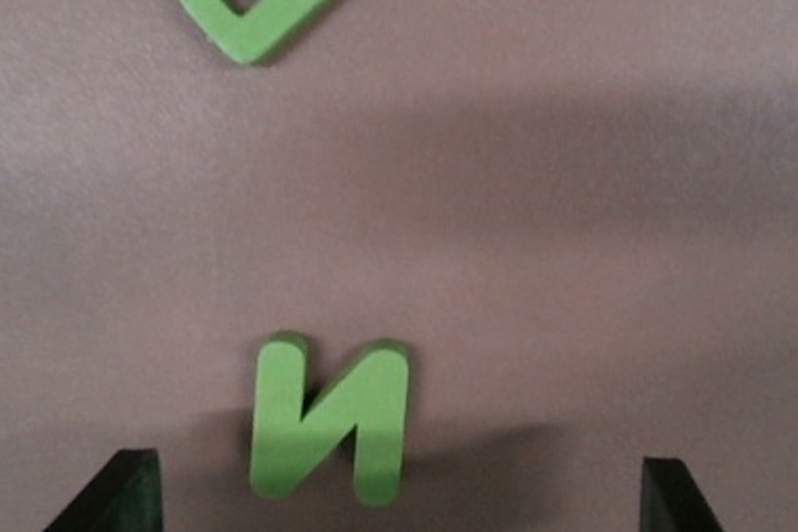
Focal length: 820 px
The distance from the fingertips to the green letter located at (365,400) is 2.2 cm.
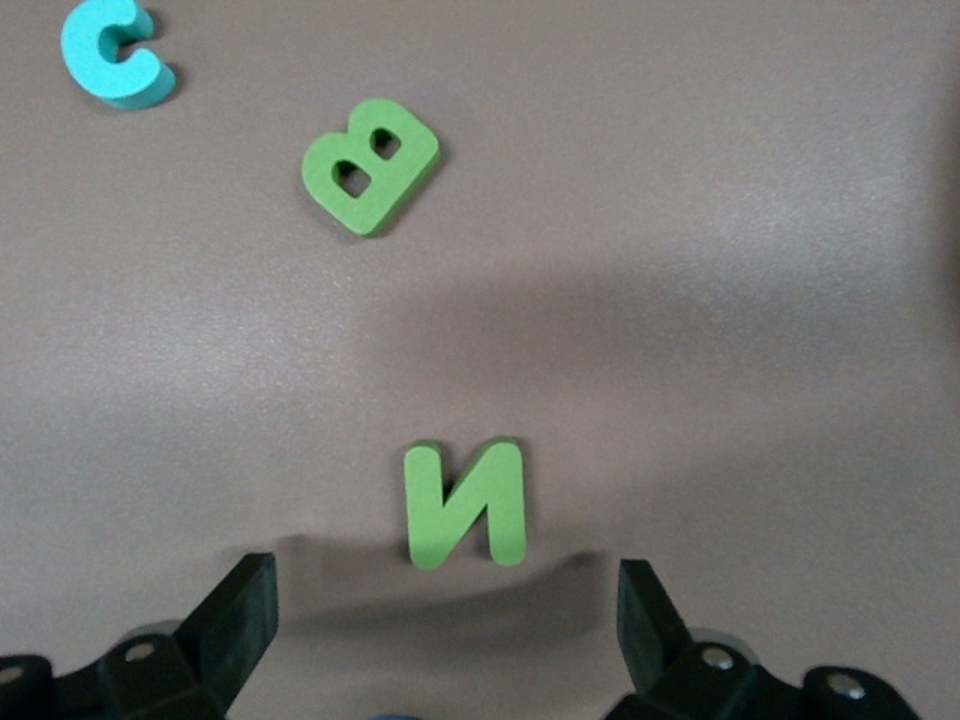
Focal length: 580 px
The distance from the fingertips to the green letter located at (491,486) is 3.8 cm.
